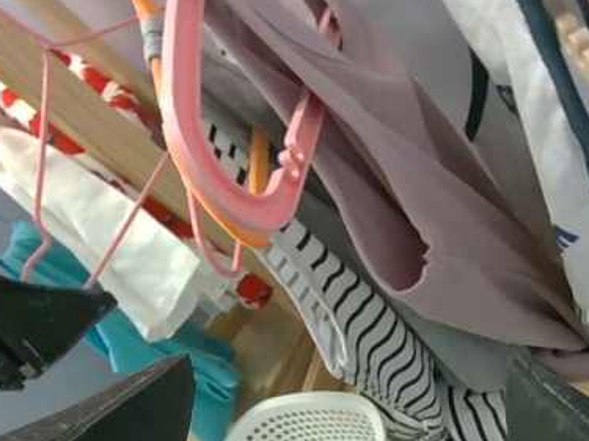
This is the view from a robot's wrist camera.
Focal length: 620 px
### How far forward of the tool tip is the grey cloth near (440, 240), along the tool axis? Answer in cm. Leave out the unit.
17.8

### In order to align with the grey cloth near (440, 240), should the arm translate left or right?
right

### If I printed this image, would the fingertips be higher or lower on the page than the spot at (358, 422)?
higher

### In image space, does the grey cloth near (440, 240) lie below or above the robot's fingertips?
above

